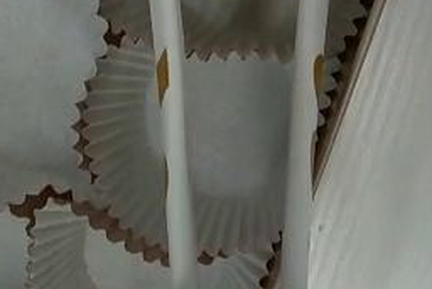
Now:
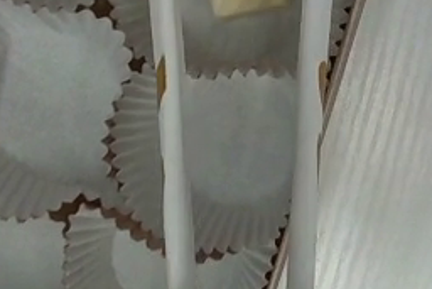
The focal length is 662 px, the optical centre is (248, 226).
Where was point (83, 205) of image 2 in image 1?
[51, 198]
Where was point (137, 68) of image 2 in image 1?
[114, 42]
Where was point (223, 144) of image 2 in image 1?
[213, 127]
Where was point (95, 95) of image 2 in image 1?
[65, 68]
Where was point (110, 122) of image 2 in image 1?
[82, 105]
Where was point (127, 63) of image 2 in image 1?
[102, 35]
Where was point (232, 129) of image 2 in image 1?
[224, 110]
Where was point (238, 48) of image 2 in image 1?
[237, 18]
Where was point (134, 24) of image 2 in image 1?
out of view
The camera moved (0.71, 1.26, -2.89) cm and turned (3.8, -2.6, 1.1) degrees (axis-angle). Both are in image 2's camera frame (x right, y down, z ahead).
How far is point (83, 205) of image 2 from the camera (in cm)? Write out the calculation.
Same point in image 1: (51, 198)
Lens distortion: small
Without the rotation = (51, 198) rotated by (-3.8, 2.6, -1.1) degrees = (83, 245)
Shift in y = 245 − 205 = 40 px
Pixels from centre = 245 − 226 = 19 px
Depth = (focal length × move down − pixels from centre × move ahead) ÷ shift = (662 × 1.26 − 19 × (-2.89)) ÷ 40 = (834.12 − (-54.91)) ÷ 40 = 889.03 ÷ 40 = 22.2 cm
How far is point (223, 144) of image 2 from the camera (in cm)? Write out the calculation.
Same point in image 1: (213, 127)
Lens distortion: small
Without the rotation = (213, 127) rotated by (-3.8, 2.6, -1.1) degrees = (242, 172)
Shift in y = 172 − 144 = 28 px
Pixels from centre = 172 − 226 = -54 px
Depth = (focal length × move down − pixels from centre × move ahead) ÷ shift = (662 × 1.26 − (-54) × (-2.89)) ÷ 28 = (834.12 − 156.06) ÷ 28 = 678.06 ÷ 28 = 24.2 cm
